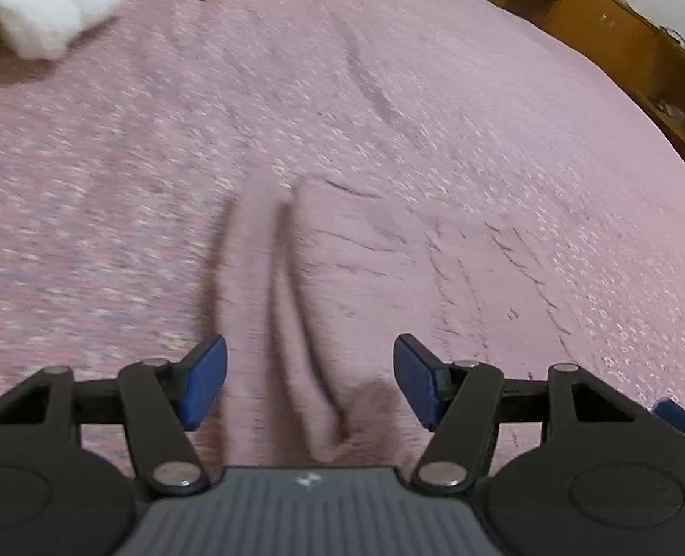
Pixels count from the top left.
Question: Compute the depth difference, the surface at [553, 151] minus the surface at [453, 543]. Don't use digits.
Answer: fifty-two centimetres

Question: How far into the scene is the surface at [679, 251], counting from the camera? Don't use digits.
Answer: fifty-seven centimetres

Question: Give me the range from the camera to the surface at [322, 486]. Don't use digits.
Answer: six centimetres

Question: From where this photo was taken, how far away is the surface at [292, 139]? Don't use digits.
Answer: thirty-six centimetres

